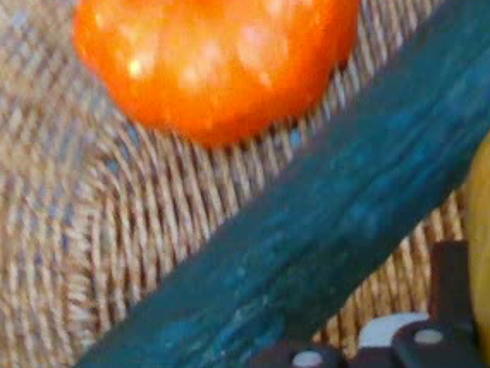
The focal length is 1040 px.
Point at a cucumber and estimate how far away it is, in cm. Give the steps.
Pixel: (416, 169)
Opposite edges: (340, 113), (432, 208)
Apparent size = √((432 − 340)² + (208 − 113)²) = 132 px
Real size ≈ 3.3 cm
Distance = focal length × real size ÷ apparent size = 1040 × 3.3 ÷ 132 = 26.0 cm
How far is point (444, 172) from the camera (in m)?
0.255
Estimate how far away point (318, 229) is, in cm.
24.2
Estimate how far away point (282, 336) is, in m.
0.235
